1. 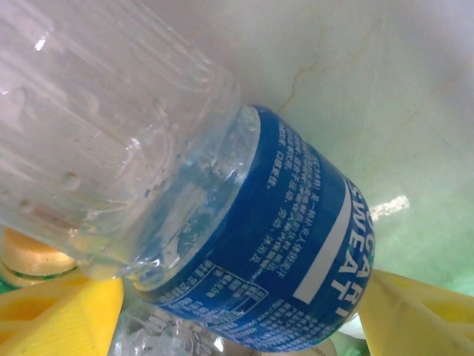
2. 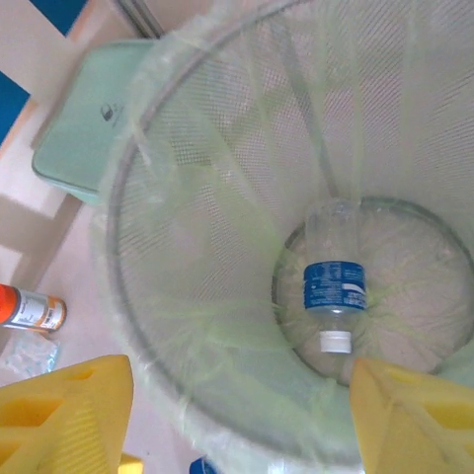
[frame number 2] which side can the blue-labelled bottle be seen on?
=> right
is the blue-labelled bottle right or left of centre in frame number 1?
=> left
